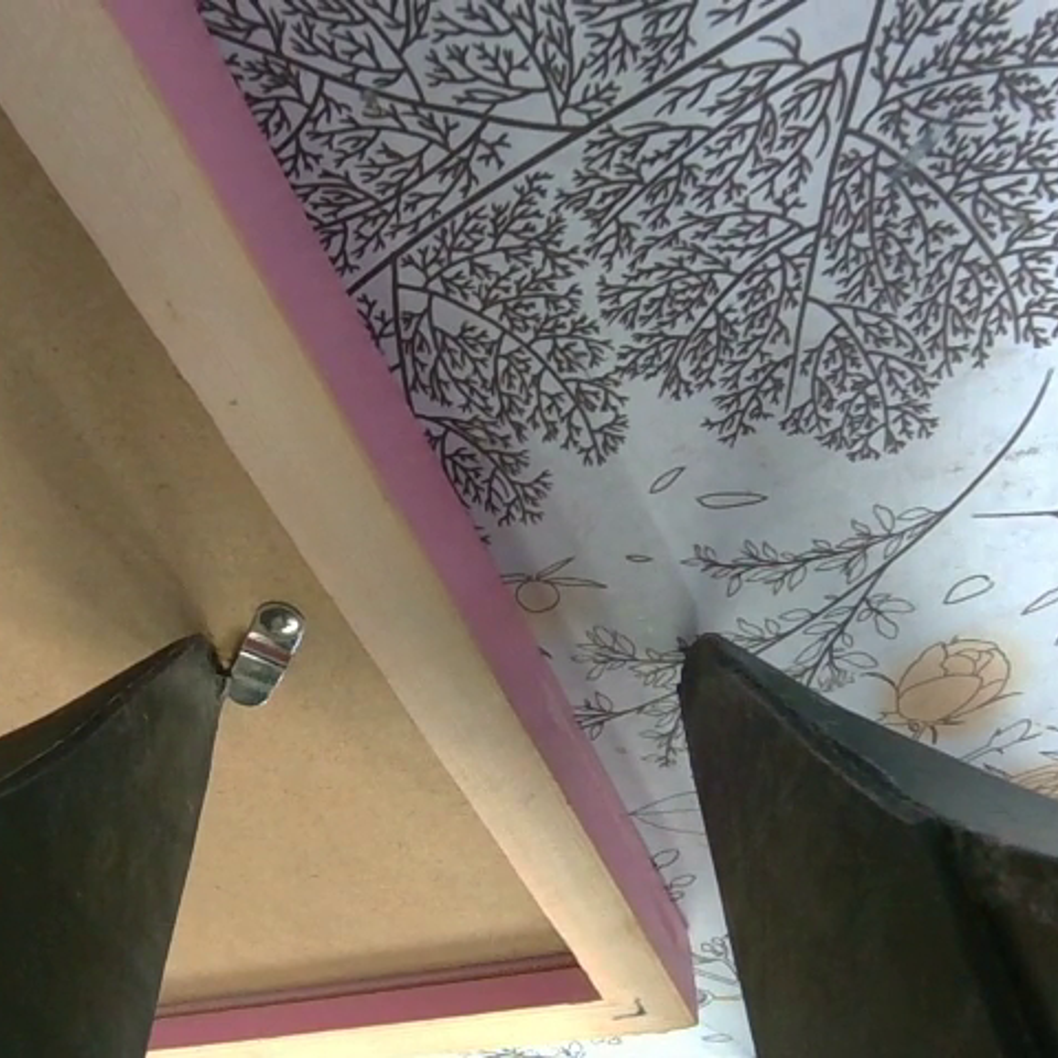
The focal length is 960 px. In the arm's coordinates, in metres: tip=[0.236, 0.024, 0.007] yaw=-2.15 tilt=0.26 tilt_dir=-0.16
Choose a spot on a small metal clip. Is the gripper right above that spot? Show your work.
Small metal clip: at (276, 627)
Going straight down, the gripper lands at: (447, 656)
Error right in the image ≈ -0.025 m
Error up in the image ≈ 0.007 m
Image right, in the arm's axes = (cos(yaw), sin(yaw)) = (cos(-2.15), sin(-2.15)) = (-0.547, -0.837)
Image up, in the arm's axes = (-sin(yaw), cos(yaw)) = (0.837, -0.547)
Move = error right × image right + error up × image up = -0.025 × (-0.547, -0.837) + 0.007 × (0.837, -0.547) = (0.020, 0.017) m
Target = tip + move = (0.236, 0.024) + (0.020, 0.017) = (0.256, 0.041) m
Distance to move = √(0.020² + 0.017²) = 0.026 m
Lined up (within 0.02 m)? 0.026 ≥ 0.02, so no
